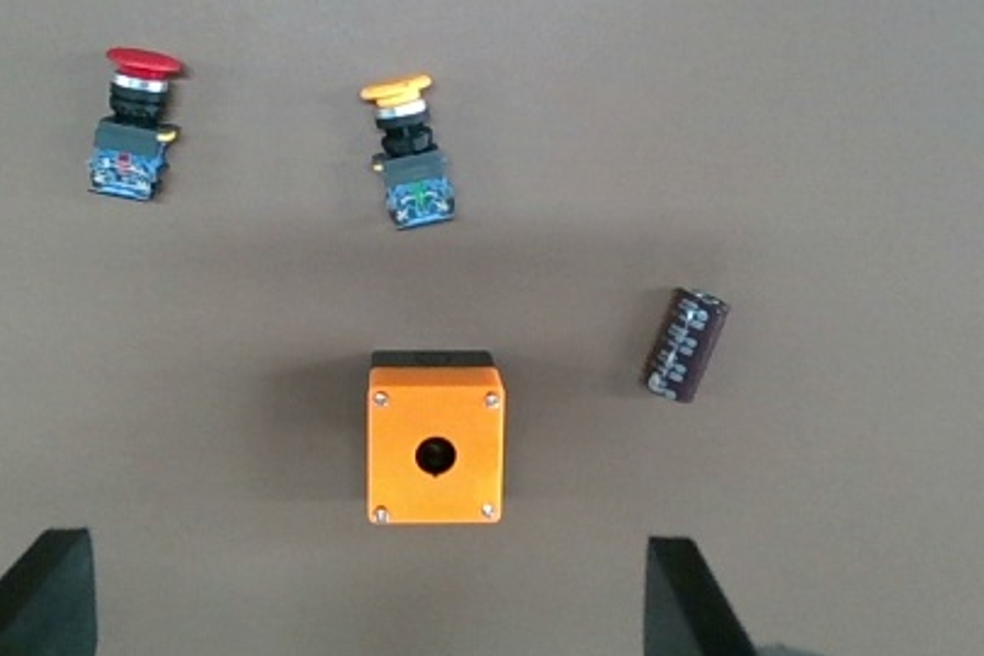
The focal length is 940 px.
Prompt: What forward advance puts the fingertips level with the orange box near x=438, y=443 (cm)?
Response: 34.3 cm

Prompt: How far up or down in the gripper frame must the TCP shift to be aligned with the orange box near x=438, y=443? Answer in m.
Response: 0.105 m down

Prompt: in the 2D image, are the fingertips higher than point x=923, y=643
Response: yes

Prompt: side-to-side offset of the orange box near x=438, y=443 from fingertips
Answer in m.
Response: 0.013 m right

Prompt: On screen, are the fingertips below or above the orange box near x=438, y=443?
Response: below

